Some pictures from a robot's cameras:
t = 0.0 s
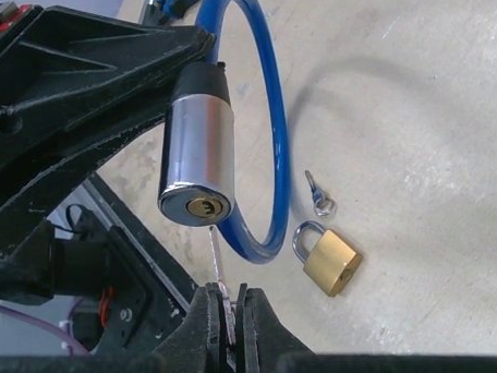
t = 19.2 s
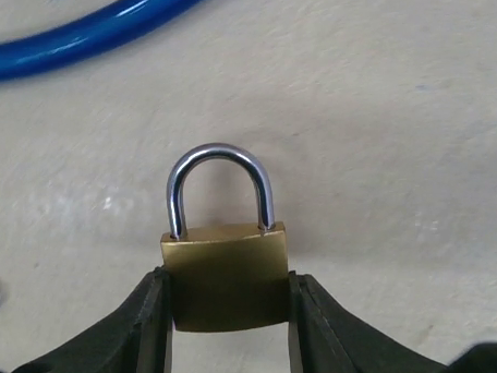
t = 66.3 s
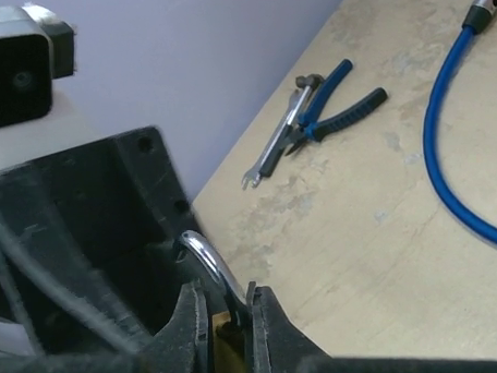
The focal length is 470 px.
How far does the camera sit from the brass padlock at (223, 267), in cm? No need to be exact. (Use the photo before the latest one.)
~13 centimeters
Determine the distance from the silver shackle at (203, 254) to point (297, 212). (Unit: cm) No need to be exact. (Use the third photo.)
~39 centimeters
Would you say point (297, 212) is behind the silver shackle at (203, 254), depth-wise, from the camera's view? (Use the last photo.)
yes
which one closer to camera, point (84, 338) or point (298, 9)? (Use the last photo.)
point (84, 338)
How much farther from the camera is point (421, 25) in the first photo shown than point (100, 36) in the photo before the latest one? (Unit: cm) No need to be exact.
19 centimeters
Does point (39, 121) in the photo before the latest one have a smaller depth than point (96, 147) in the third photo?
yes
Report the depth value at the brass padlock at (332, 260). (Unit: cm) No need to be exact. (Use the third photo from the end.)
~33 centimeters
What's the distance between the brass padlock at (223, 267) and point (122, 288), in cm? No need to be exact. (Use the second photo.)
~6 centimeters
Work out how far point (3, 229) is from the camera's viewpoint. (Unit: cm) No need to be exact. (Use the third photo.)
~16 centimeters
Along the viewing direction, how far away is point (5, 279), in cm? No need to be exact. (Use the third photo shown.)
~17 centimeters
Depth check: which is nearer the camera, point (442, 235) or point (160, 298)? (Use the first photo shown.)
point (442, 235)
